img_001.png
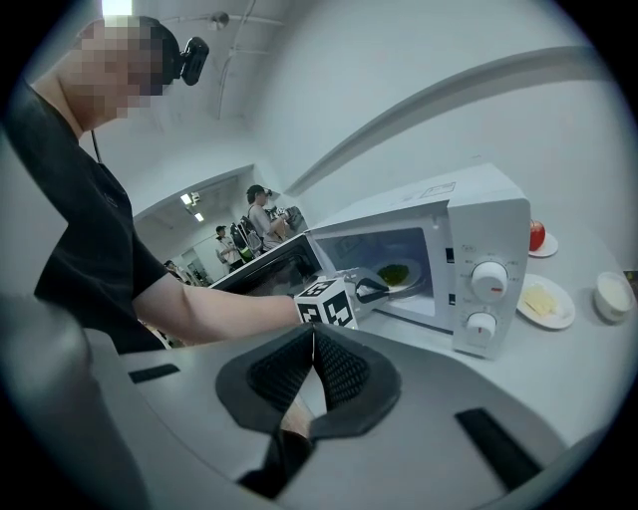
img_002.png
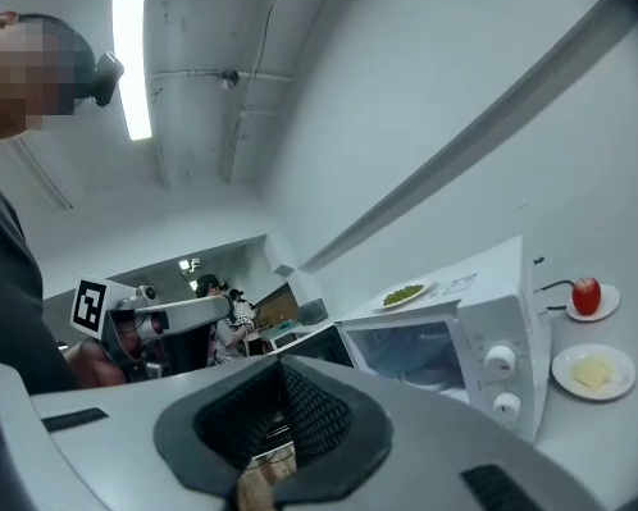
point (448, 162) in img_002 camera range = 109.5 cm
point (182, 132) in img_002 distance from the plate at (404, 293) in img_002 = 269.2 cm
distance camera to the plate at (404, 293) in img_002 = 41.2 cm
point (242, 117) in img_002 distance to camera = 173.6 cm
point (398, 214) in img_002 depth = 151.1 cm
